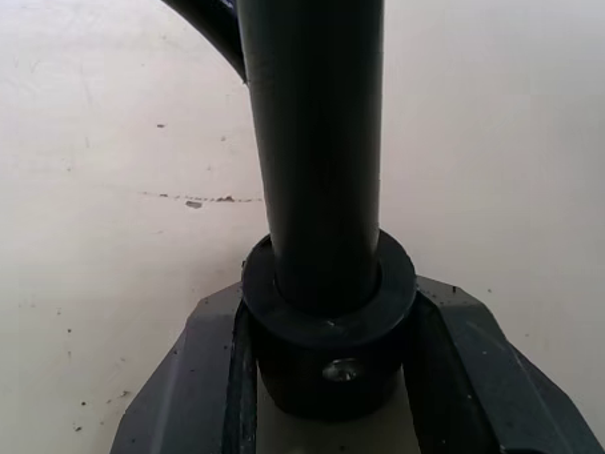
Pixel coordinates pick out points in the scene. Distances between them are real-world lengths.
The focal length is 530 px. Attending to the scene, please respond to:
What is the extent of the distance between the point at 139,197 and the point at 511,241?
0.09 m

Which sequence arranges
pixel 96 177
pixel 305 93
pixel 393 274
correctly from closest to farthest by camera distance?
pixel 305 93 → pixel 393 274 → pixel 96 177

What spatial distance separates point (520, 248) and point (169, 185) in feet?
0.29

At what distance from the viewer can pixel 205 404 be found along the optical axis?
0.06 m

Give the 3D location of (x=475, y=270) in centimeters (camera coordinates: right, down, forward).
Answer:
(3.9, 1.0, 12.2)

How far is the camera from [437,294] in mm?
82

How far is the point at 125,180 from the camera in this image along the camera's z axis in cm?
13.9

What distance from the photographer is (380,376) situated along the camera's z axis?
84mm

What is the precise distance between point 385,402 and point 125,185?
8.7 centimetres

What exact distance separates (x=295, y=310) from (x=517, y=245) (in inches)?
2.76

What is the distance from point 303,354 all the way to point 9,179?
108 millimetres

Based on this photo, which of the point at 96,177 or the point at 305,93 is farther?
the point at 96,177

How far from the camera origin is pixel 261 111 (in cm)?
6.5

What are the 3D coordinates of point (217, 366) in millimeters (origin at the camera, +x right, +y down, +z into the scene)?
(-11, 18, 67)

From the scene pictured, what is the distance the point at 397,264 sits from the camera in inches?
3.31

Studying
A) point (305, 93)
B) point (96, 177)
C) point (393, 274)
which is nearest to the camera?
point (305, 93)

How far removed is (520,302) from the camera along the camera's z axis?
0.381 ft

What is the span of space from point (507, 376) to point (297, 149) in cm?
3.9

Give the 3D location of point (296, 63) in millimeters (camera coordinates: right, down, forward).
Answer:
(-1, -18, 59)

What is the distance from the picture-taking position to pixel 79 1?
200mm

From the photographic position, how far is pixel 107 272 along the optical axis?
11.9 centimetres
